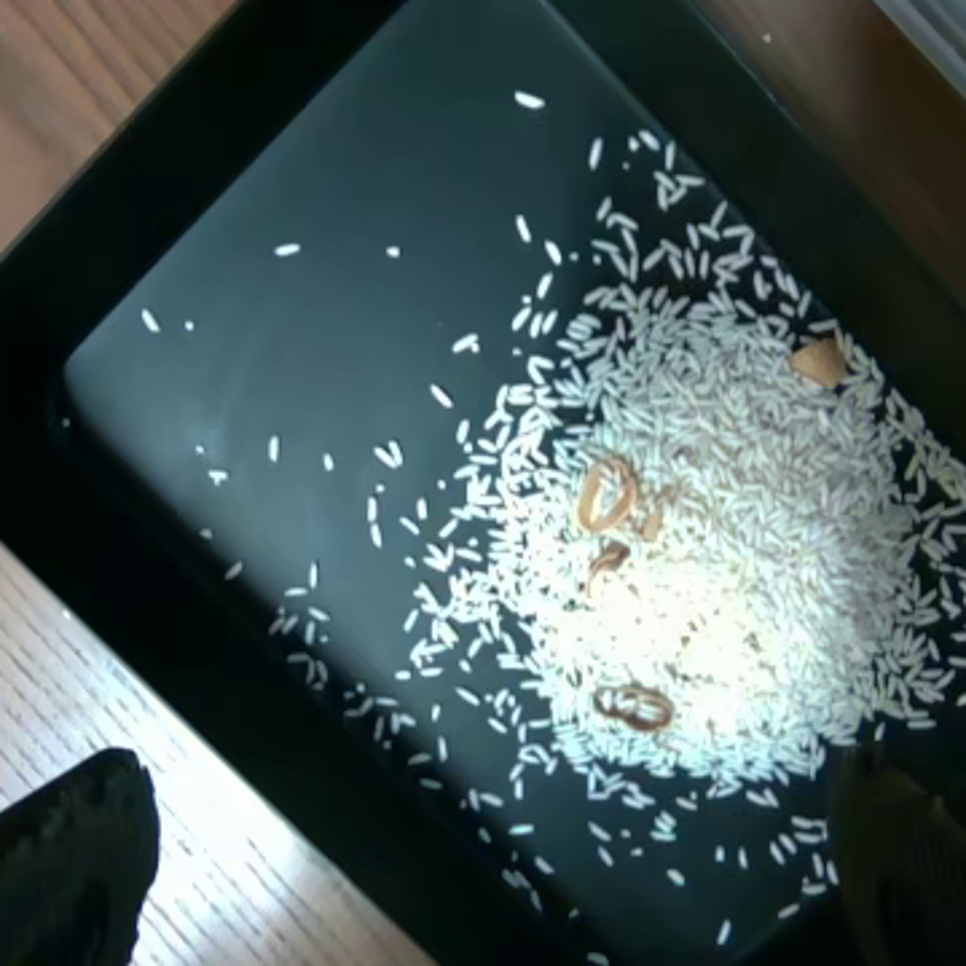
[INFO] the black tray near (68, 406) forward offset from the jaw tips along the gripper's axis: 0.14 metres
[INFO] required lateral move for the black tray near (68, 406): left
